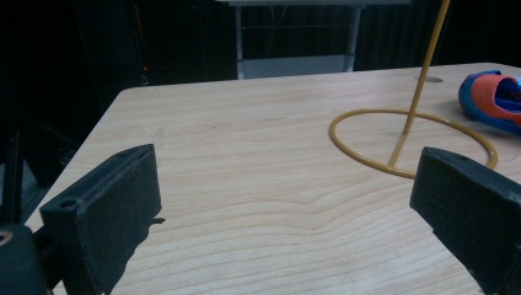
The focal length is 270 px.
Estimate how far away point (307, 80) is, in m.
0.509
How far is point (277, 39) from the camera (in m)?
1.909
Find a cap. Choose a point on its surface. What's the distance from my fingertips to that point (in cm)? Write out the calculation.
Where the fingertips would meet: pixel (283, 165), depth ~ 11.4 cm
Cap: pixel (494, 98), depth ~ 29.5 cm
Ahead = object depth - fingertip depth = 29.5 - 11.4 = 18.1 cm
Right of the fingertips ~ 25.2 cm
Down from the fingertips ~ -6.2 cm
Distance = sqrt(ahead**2 + right**2 + down**2) = sqrt(18.1**2 + 25.2**2 + (-6.2)**2) = 31.6 cm
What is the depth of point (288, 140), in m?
0.294
